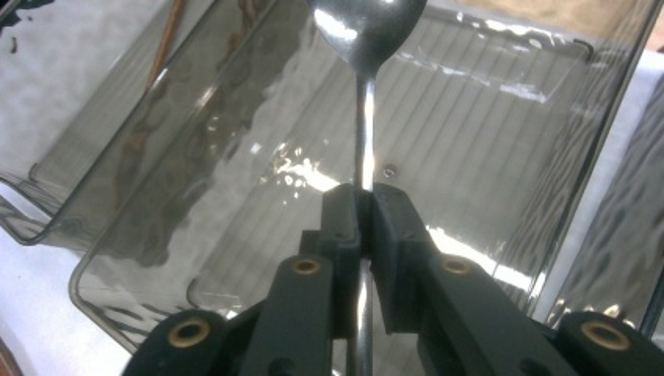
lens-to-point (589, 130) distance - 127 mm
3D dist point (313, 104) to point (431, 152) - 86 mm
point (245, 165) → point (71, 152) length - 155 mm
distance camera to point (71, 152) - 265 mm
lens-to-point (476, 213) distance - 187 mm
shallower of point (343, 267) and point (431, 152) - Point (343, 267)
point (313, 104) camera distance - 233 mm
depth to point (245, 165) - 223 mm
